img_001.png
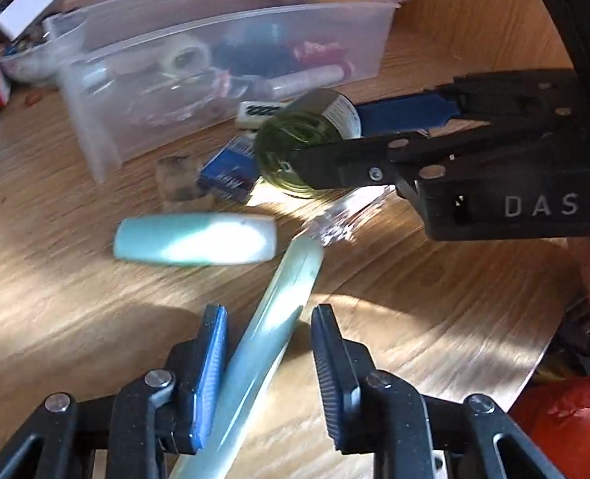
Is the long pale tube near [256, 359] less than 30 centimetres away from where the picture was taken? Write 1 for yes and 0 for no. 1
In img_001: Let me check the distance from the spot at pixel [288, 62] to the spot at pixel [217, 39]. ~6.1 centimetres
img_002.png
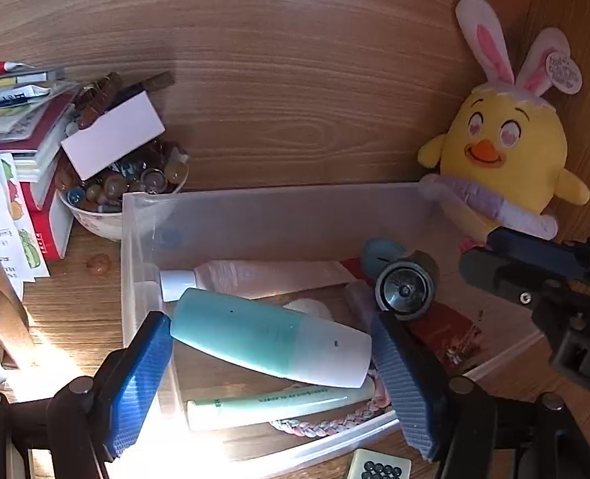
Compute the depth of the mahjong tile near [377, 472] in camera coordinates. I'd say 14.6 centimetres.
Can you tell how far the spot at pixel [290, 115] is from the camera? Estimated at 32.1 centimetres.
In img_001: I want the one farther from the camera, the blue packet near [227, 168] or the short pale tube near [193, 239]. The blue packet is further.
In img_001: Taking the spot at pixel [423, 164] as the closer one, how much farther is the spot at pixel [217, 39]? by 6.5 centimetres
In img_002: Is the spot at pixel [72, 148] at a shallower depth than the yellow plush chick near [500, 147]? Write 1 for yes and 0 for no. 1
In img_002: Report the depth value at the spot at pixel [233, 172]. Roughly 33.8 centimetres.
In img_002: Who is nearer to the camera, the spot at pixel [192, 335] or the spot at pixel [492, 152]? Going with the spot at pixel [192, 335].
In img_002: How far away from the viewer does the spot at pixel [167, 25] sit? I'd estimate 22.6 centimetres.
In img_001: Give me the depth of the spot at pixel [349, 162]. Approximately 11.7 centimetres.
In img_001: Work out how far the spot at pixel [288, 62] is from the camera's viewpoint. I'd estimate 20.7 centimetres.
